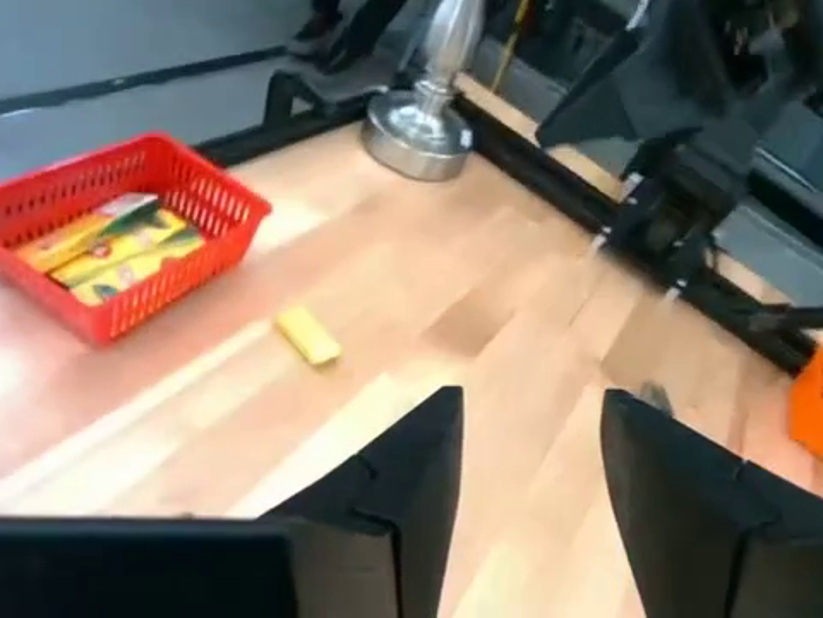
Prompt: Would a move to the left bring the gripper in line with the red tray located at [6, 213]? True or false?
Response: True.

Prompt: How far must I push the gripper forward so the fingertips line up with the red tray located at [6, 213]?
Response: Roughly 0.25 m.

